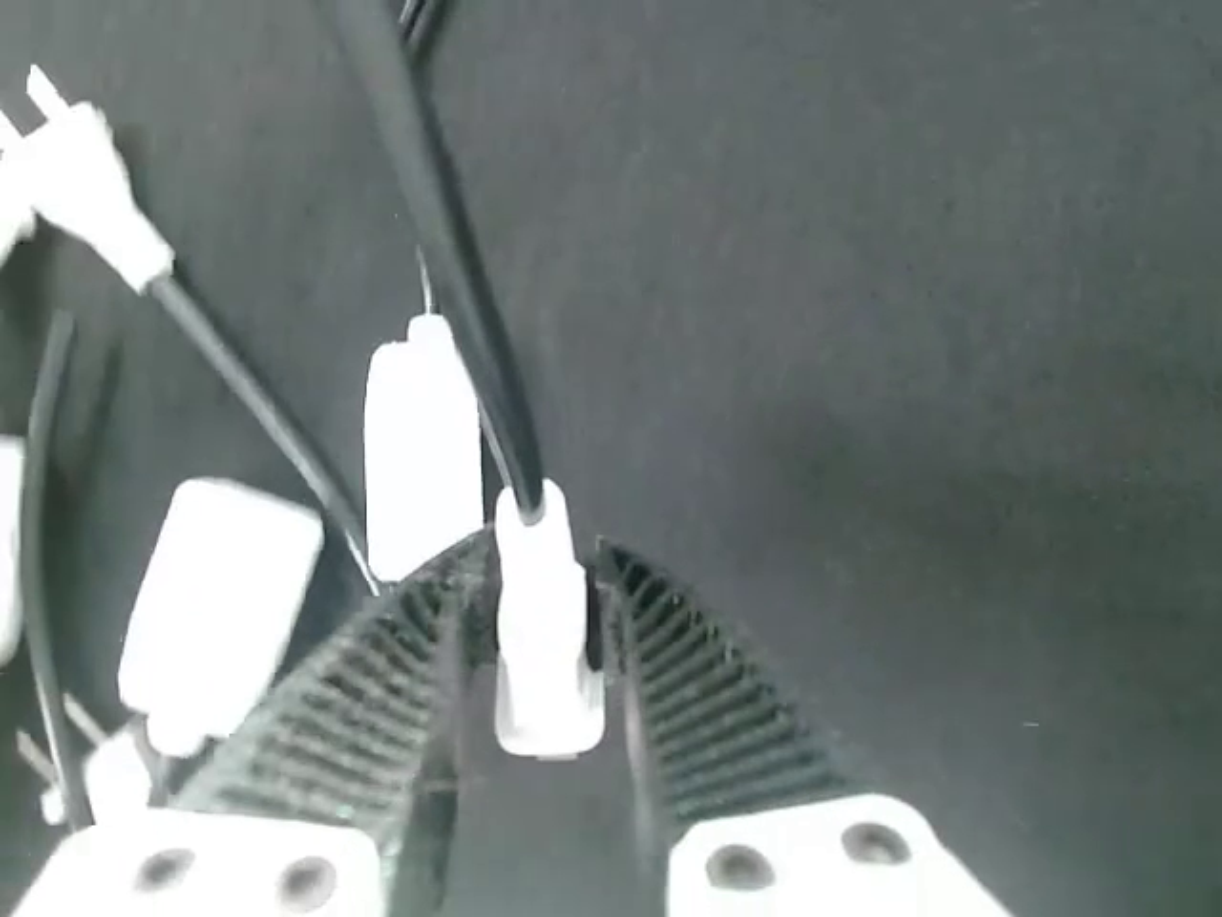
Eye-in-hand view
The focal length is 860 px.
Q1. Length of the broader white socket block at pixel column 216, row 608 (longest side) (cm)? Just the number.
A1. 6

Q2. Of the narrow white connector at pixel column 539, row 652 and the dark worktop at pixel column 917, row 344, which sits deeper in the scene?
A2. dark worktop

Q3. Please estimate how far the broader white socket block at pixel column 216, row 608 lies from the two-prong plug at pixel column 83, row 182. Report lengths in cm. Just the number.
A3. 10

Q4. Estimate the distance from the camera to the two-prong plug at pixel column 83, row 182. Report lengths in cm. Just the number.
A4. 20

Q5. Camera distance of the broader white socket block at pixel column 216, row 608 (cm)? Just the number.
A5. 19

